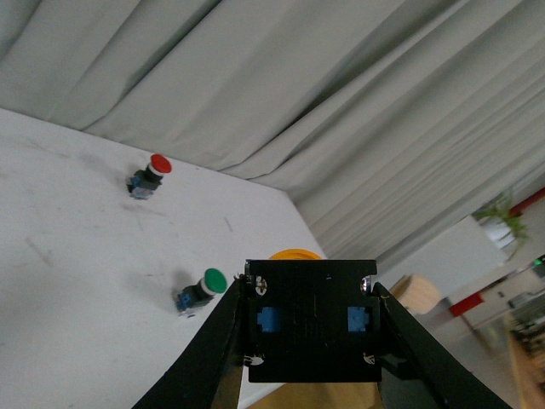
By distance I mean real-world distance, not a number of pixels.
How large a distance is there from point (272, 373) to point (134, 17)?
0.456 metres

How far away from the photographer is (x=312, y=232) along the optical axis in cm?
128.0

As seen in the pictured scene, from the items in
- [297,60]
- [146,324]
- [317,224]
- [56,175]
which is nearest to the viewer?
[146,324]

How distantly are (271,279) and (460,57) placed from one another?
3.055 ft

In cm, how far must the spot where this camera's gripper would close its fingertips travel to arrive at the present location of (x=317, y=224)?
115.0

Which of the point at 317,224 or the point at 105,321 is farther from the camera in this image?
the point at 317,224

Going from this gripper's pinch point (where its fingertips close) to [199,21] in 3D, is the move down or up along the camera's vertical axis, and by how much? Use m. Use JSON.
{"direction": "up", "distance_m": 0.278}

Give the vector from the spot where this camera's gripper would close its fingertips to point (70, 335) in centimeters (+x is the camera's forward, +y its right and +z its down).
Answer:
(24.3, -21.6, 10.7)

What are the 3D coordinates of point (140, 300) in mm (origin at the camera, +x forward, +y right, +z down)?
(435, -171, 117)

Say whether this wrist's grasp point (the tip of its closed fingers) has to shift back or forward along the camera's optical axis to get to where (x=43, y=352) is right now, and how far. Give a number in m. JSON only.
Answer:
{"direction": "forward", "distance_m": 0.216}

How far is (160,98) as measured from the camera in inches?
21.19

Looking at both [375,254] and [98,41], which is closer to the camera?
[98,41]

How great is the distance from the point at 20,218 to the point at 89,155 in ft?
0.572

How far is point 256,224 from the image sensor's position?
815mm

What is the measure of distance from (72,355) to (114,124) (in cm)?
36.6

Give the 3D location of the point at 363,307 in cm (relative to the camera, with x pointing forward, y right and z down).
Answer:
(8.5, 2.3, 2.5)

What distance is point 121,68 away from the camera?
18.32 inches

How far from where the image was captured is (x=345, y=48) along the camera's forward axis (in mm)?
617

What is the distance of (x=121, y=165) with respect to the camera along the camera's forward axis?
57.0 centimetres

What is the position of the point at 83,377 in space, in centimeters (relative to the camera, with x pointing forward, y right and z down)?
(32.9, -18.6, 16.5)

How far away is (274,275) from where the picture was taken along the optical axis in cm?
8.8

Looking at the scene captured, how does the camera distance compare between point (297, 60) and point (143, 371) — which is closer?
point (143, 371)

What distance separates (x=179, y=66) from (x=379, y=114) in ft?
1.858

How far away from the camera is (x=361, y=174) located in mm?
1025

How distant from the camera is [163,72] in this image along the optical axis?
19.58 inches

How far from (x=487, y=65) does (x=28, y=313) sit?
99.2 cm

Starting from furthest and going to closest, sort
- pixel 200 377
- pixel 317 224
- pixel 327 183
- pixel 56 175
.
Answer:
pixel 317 224
pixel 327 183
pixel 56 175
pixel 200 377
